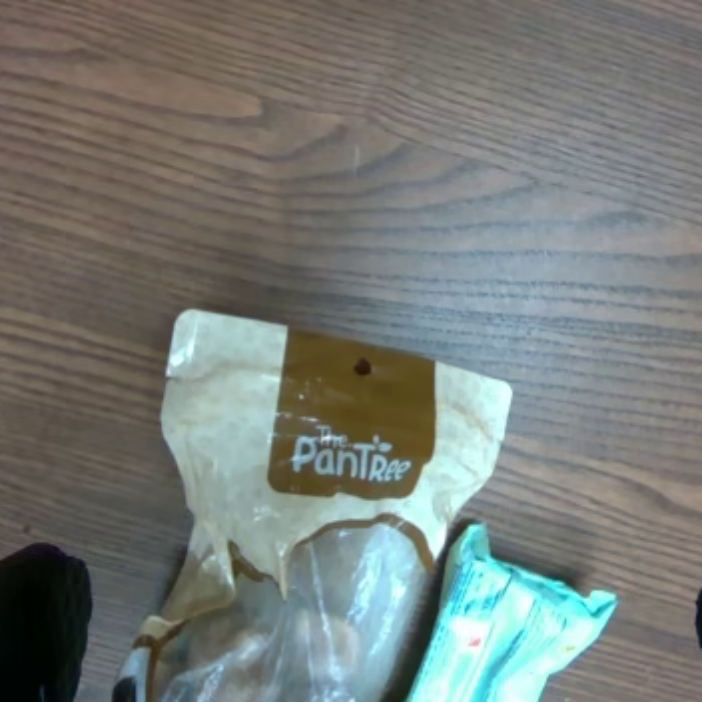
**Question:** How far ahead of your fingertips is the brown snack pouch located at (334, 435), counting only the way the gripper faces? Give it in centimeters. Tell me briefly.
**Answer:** Looks like 14.3 centimeters.

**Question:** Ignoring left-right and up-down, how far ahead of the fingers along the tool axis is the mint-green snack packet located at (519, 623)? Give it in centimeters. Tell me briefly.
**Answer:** Estimated 12.6 centimeters.

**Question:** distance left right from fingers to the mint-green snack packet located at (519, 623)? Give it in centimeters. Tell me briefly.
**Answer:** Roughly 5.7 centimeters right.

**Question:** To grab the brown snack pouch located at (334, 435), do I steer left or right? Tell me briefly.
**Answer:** From what I can see, left.

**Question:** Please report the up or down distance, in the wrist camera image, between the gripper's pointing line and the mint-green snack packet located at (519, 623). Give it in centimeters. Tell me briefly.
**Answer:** Around 15.1 centimeters down, I think.

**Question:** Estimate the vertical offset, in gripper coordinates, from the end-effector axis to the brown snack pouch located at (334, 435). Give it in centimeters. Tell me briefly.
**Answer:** Go 6.8 centimeters down.

